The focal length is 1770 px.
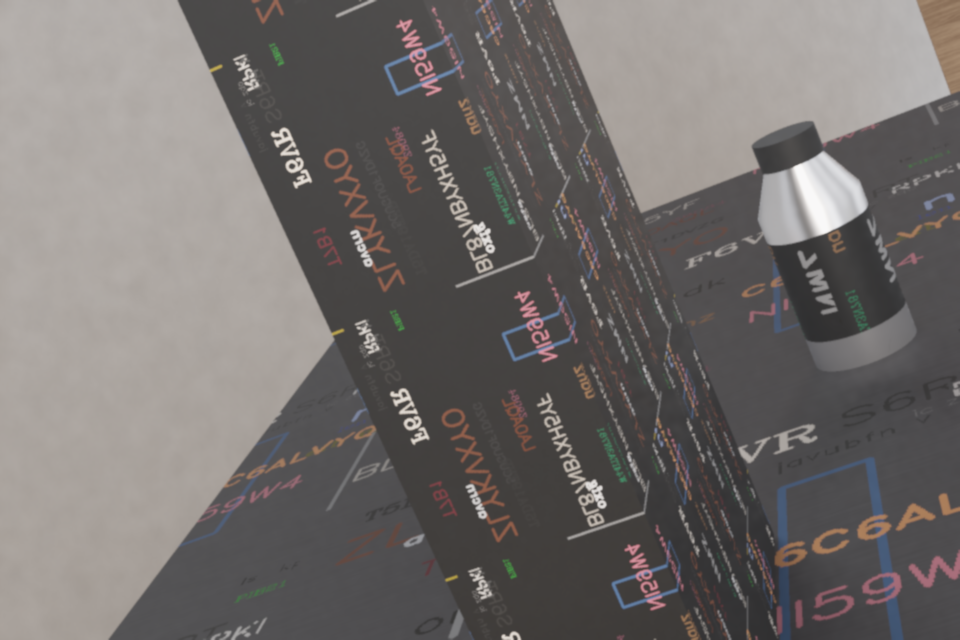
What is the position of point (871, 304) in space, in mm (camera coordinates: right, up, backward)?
(176, 7, -796)

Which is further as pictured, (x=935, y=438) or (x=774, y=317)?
(x=774, y=317)

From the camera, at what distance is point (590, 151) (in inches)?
22.79

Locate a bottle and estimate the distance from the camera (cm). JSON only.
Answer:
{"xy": [829, 252], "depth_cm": 79.0}

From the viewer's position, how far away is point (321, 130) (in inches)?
17.14

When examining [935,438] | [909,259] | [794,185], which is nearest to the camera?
[935,438]

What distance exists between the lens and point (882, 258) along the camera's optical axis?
2.627 ft

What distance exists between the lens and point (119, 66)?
3439 millimetres

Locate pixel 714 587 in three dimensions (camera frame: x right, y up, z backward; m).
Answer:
(0.067, -0.077, -0.509)

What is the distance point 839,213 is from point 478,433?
378mm

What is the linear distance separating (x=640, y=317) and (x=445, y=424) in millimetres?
121

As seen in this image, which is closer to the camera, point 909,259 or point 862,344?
point 862,344

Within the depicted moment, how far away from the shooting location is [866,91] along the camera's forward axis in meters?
5.232

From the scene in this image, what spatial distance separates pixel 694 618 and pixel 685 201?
852 millimetres

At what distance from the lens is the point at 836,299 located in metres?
0.796

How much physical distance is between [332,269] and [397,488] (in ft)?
1.601

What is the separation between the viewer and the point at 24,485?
3182 millimetres

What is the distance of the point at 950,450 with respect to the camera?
0.673m
